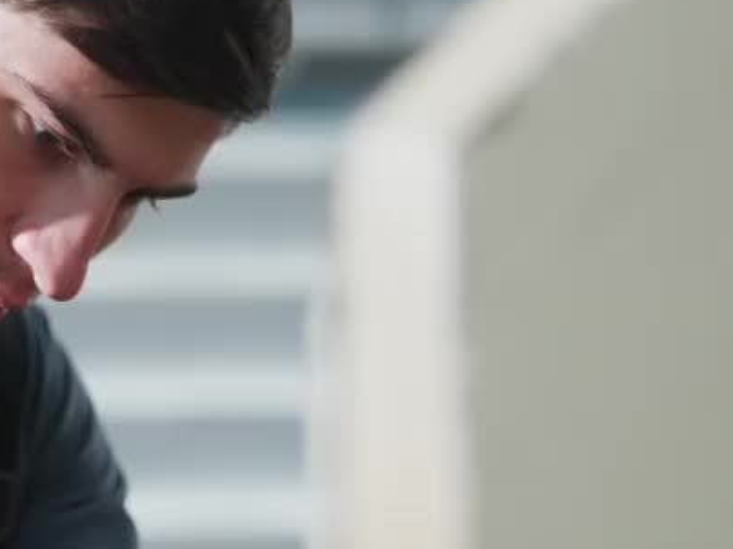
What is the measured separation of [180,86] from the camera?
1.09 metres

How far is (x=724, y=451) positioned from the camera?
1.50 ft

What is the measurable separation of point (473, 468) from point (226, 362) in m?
2.15

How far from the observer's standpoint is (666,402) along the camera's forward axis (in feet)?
1.50

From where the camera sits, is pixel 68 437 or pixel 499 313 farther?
pixel 68 437

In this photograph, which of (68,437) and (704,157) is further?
(68,437)

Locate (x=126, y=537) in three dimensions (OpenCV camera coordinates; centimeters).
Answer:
(-17, 18, 136)

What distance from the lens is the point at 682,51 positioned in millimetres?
469

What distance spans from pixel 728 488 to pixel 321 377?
0.38 feet

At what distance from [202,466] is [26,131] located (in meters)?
1.50

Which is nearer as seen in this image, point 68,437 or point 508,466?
point 508,466

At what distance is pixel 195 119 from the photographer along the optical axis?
1.12 m

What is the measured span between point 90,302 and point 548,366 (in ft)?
6.97

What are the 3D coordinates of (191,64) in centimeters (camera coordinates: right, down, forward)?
(-10, -11, 108)

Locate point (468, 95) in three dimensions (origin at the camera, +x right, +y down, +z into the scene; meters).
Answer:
(0.02, -0.04, 0.47)

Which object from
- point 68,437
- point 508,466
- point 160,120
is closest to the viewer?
point 508,466

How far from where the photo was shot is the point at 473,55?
1.59ft

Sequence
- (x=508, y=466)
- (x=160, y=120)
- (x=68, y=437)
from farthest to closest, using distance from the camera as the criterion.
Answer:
(x=68, y=437) → (x=160, y=120) → (x=508, y=466)

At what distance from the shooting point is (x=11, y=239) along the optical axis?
112cm

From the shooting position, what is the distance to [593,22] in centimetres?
47

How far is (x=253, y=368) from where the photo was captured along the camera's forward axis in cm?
259

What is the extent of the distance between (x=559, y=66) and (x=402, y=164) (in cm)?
4

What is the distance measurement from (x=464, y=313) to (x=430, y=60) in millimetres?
88
